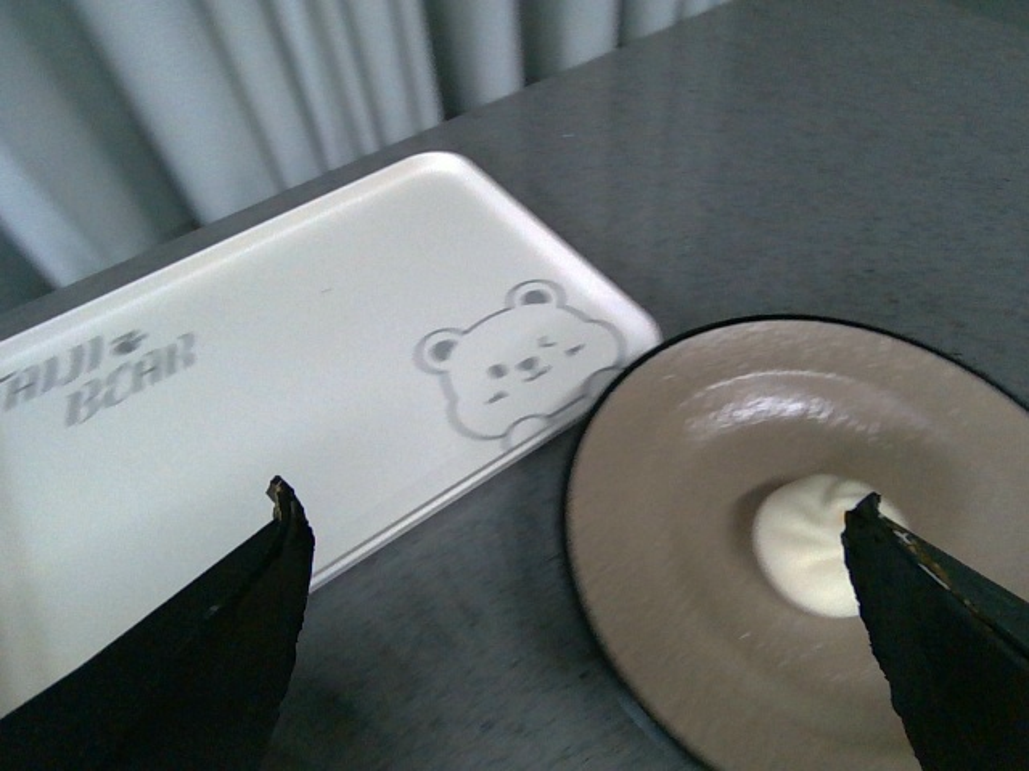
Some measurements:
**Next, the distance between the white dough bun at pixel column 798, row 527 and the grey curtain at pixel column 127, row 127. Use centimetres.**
Just about 50.1cm.

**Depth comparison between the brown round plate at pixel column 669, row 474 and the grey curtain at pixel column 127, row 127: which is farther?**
My answer is the grey curtain.

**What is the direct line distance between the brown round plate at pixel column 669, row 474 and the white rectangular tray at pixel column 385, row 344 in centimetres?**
Straight line: 20.1cm.

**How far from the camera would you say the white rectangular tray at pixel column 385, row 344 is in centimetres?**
It's roughly 40.7cm from the lens.

